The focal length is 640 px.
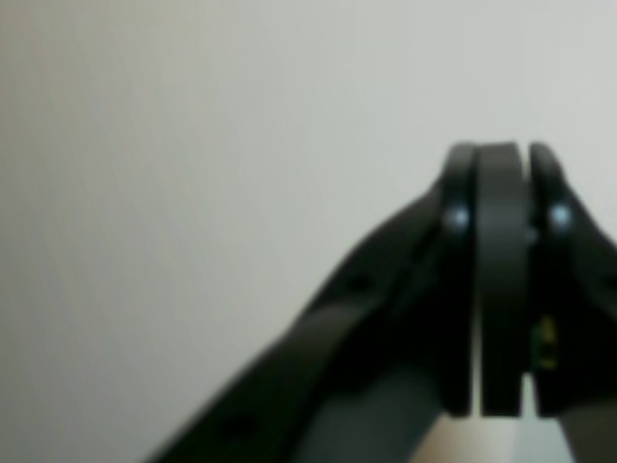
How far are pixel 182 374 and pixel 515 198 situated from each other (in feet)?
0.556

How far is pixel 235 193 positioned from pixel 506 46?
0.107 meters

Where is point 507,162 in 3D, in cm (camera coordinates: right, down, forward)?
(3.2, -1.1, 10.2)

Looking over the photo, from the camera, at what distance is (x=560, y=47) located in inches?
6.90

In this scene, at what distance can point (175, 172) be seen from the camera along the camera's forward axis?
0.256m

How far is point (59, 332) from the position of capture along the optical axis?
0.903ft

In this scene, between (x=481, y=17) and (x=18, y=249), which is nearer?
(x=481, y=17)

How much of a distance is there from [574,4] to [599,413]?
0.455 ft

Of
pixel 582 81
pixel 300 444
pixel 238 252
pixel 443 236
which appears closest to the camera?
pixel 300 444

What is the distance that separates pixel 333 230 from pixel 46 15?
0.577ft

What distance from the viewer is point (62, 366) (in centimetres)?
27.1

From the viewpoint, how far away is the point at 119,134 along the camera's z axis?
0.276 meters

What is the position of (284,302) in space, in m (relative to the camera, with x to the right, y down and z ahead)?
(-0.006, 0.023, 0.220)

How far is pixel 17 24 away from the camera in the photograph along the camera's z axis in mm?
321

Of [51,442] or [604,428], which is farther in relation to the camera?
[51,442]

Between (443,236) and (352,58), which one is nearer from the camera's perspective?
(443,236)

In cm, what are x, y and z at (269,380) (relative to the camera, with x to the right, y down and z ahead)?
(-0.4, 1.6, 7.2)

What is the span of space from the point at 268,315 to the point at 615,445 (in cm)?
15.8

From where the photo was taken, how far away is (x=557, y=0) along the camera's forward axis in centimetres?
17.8

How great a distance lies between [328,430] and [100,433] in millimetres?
204

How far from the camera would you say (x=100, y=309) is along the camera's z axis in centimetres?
26.6

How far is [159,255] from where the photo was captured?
0.833 ft

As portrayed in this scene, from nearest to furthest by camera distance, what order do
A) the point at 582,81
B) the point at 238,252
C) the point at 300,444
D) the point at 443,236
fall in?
the point at 300,444 < the point at 443,236 < the point at 582,81 < the point at 238,252
